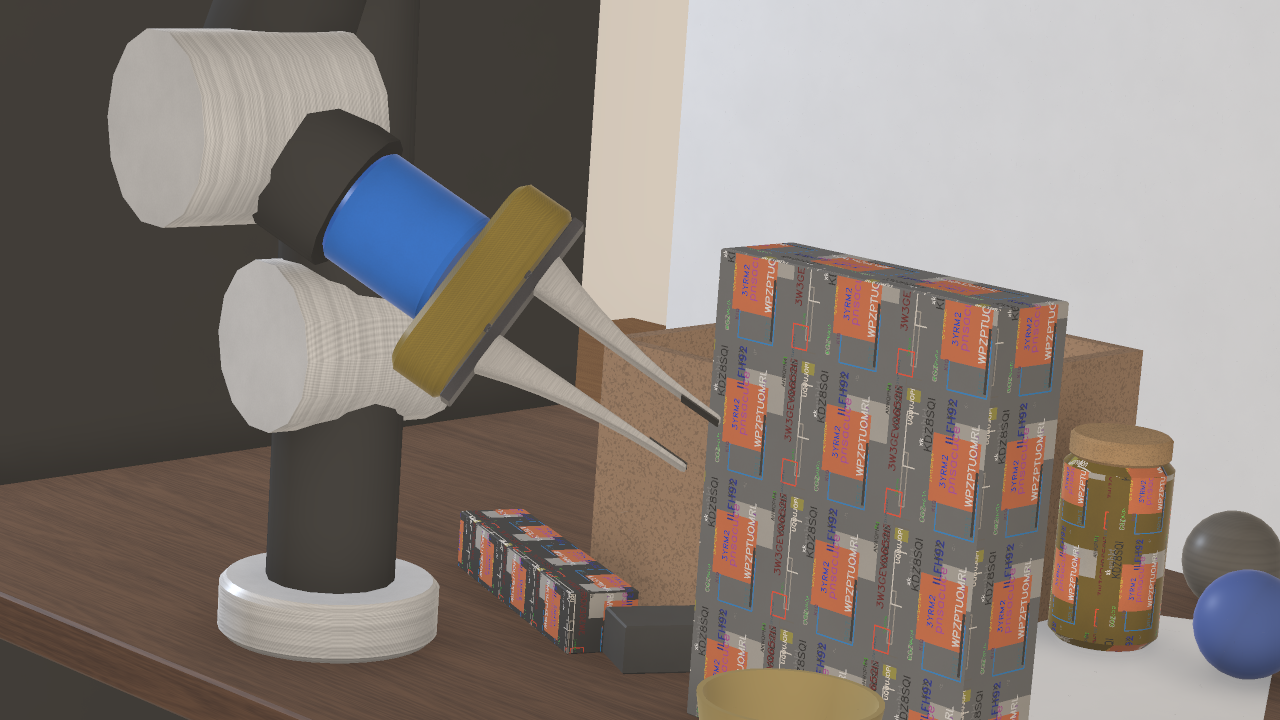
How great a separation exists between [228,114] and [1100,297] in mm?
967

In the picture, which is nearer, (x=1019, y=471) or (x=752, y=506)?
(x=1019, y=471)

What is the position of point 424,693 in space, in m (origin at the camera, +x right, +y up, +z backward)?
(-0.122, -0.188, -1.661)

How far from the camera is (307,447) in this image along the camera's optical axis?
5.597 ft

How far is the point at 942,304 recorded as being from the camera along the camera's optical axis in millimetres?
1495

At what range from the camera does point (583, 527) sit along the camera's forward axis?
2.053 m

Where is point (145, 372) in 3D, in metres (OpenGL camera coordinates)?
(-0.358, -0.009, -2.131)

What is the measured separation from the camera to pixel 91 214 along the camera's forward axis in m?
2.071

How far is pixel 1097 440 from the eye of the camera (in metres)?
1.816

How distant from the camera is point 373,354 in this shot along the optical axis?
5.528ft

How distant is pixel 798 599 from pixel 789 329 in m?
0.146

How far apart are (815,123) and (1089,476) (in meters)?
0.669

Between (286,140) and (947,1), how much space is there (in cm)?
95.9

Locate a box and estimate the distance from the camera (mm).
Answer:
[877, 480], 1537 mm

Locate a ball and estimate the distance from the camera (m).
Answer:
[1240, 624], 1.764 m

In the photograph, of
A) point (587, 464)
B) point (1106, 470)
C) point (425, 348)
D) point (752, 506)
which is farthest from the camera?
point (587, 464)

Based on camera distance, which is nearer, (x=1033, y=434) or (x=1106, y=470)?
(x=1033, y=434)

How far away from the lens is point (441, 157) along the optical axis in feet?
7.554

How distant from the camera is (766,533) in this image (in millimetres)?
1598
